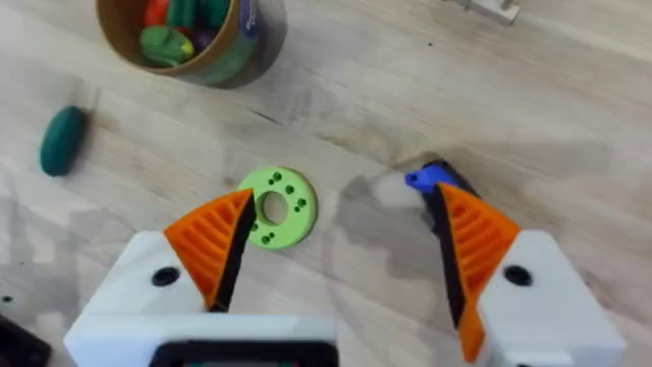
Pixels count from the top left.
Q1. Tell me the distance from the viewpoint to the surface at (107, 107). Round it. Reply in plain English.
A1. The distance from the camera to the surface at (107, 107) is 46 cm.

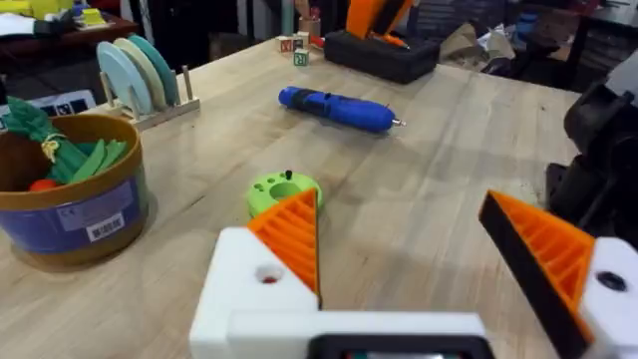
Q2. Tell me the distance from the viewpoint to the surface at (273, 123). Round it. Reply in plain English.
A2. The distance from the camera to the surface at (273, 123) is 61 cm.

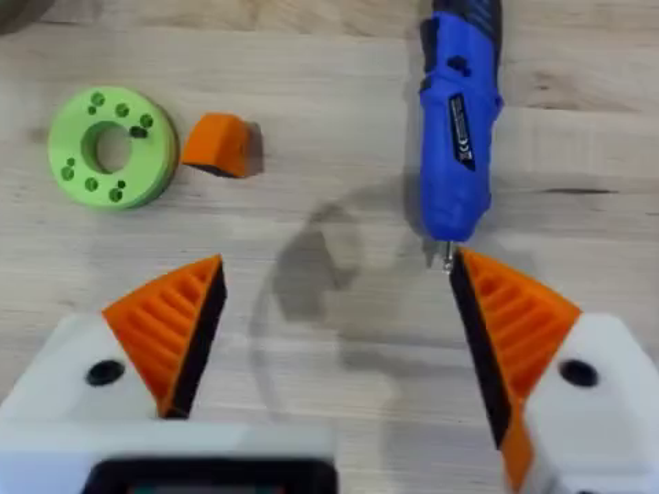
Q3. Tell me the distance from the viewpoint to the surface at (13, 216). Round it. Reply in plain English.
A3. The distance from the camera to the surface at (13, 216) is 38 cm.

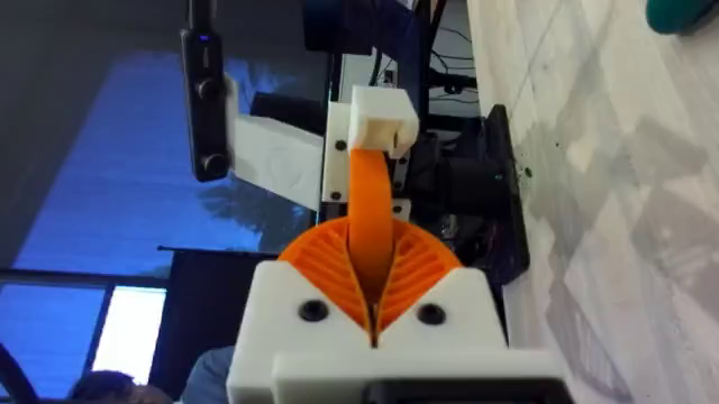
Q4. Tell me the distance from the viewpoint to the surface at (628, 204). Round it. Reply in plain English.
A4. The distance from the camera to the surface at (628, 204) is 26 cm.

